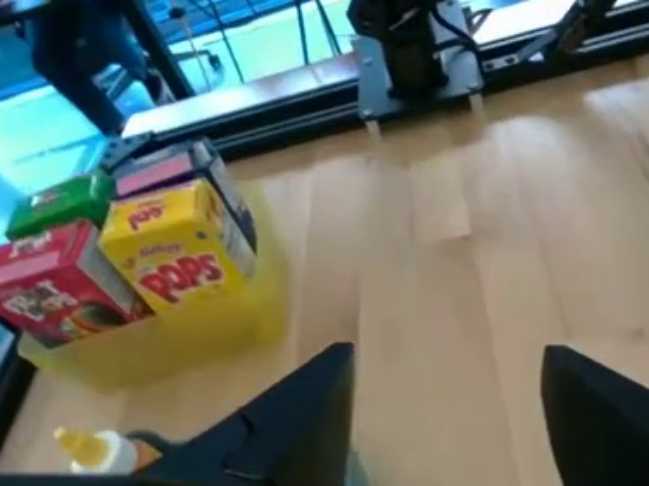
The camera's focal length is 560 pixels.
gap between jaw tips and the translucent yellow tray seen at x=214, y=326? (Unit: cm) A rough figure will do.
32 centimetres
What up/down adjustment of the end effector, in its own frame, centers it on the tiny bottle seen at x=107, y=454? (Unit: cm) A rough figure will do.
down 12 centimetres
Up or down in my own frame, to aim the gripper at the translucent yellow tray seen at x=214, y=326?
down
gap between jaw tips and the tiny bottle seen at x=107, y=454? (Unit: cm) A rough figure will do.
23 centimetres
